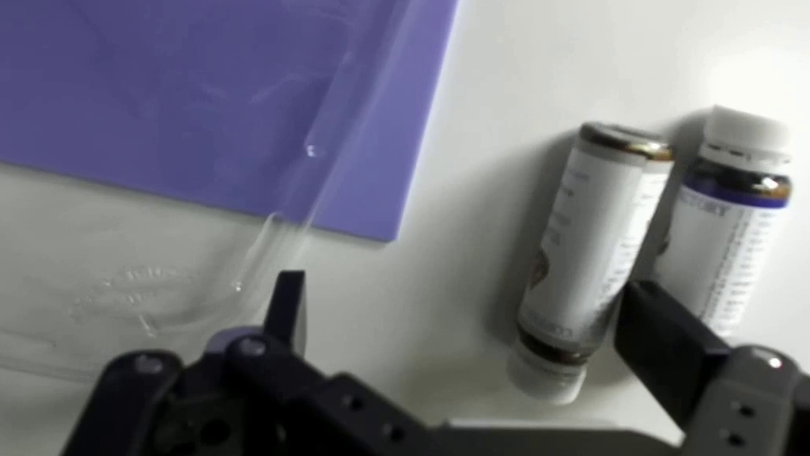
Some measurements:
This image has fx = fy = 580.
How long is the bottle seen at (585, 252) at its longest point? Use mm.
77
